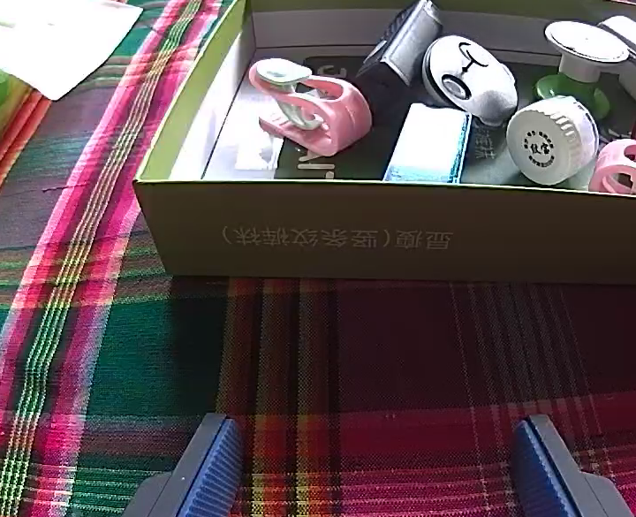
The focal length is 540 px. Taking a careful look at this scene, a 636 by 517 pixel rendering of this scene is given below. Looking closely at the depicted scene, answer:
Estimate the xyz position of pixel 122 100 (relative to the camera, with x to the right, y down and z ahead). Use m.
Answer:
(-0.094, -0.075, 0.240)

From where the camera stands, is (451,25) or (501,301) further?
(451,25)

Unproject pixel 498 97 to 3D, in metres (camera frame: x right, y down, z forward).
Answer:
(0.067, -0.062, 0.192)

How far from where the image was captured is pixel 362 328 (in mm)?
145

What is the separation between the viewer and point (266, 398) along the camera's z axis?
5.25 inches

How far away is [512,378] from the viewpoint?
13.0 centimetres

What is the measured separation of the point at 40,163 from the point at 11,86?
56mm

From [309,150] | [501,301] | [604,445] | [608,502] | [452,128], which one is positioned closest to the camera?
[608,502]

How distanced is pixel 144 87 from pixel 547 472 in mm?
233

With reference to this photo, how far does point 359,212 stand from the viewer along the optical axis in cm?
13.3

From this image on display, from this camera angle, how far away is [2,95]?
0.22 m

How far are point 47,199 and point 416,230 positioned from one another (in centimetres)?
14.6

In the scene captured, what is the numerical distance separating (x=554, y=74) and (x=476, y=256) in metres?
0.12

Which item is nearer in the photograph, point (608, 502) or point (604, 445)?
point (608, 502)

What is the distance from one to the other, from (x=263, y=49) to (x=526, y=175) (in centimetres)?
14.4

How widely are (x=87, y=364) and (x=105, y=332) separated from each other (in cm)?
1.1

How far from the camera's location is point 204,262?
154 mm

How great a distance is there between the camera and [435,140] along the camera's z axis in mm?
167

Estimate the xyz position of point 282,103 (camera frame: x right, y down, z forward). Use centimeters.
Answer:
(-1.4, -5.6, 19.1)

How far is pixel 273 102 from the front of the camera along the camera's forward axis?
21.8cm

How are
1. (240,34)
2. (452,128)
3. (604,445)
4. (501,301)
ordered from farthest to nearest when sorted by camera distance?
(240,34) > (452,128) > (501,301) > (604,445)

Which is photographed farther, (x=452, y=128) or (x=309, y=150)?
(x=309, y=150)

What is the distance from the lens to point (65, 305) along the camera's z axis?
15.9 cm
